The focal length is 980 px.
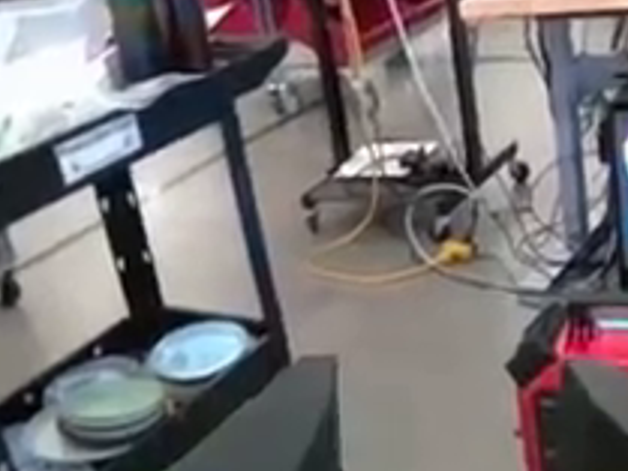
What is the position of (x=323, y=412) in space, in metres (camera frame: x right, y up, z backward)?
(0.001, -0.016, -0.088)

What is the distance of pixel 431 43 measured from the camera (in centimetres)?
378.6

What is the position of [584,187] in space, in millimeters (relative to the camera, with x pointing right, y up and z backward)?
(811, 144, -2880)

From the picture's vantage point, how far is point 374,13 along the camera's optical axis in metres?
3.529

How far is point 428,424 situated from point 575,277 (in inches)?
30.20

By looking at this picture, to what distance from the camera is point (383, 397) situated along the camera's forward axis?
232.6cm

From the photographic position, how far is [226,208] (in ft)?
11.976

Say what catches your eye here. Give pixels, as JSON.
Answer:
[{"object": "black cart", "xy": [28, 250]}]

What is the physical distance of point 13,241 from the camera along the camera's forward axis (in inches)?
147.92

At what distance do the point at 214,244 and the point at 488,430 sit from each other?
147.6cm

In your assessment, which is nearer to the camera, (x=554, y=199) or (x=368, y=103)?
(x=554, y=199)

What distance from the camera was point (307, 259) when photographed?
10.421 ft

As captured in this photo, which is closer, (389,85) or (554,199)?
(554,199)

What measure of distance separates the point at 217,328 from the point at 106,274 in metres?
1.200

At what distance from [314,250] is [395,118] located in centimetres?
76.2

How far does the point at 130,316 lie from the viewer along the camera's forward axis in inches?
93.76

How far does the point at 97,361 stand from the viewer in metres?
2.221
